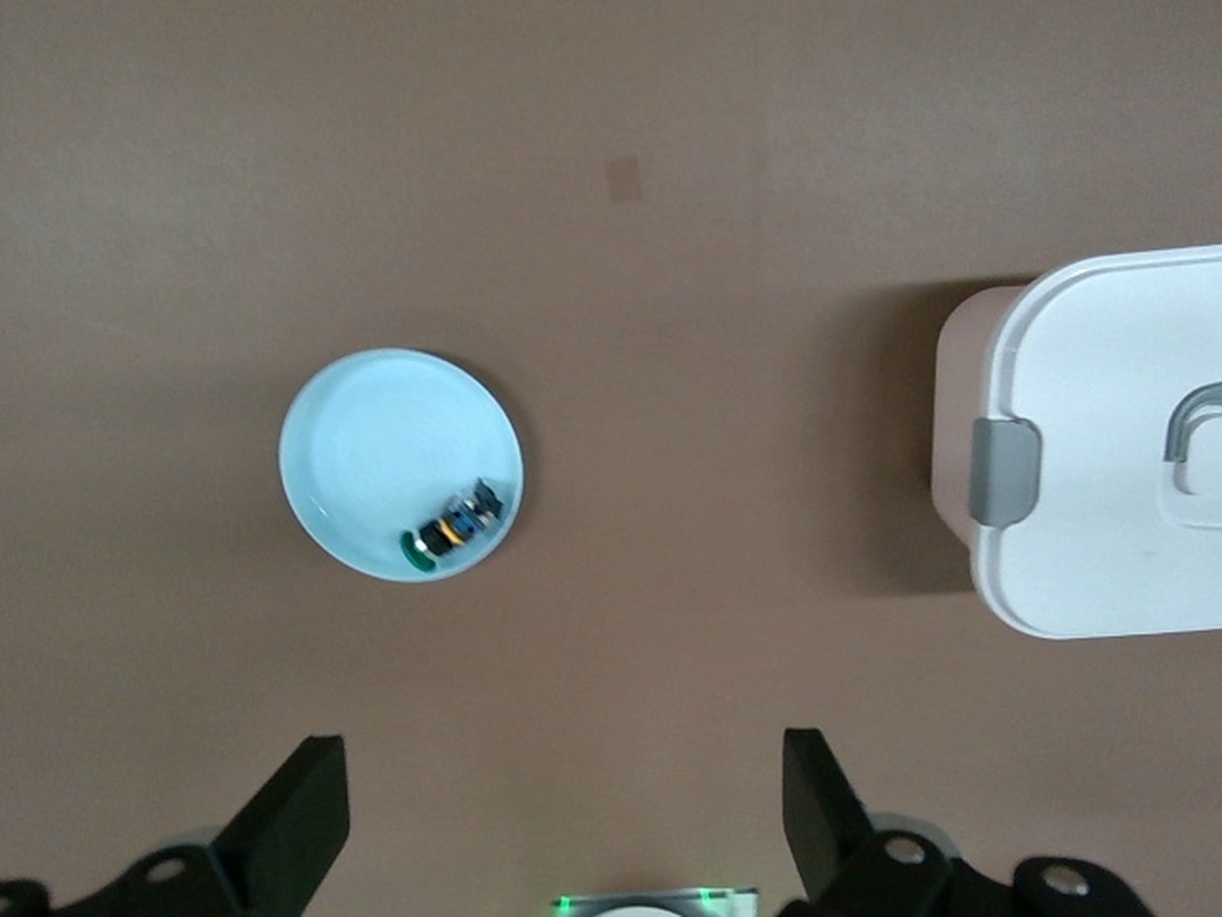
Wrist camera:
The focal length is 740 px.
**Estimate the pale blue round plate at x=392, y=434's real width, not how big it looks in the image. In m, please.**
0.19

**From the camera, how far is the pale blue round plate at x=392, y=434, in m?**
0.58

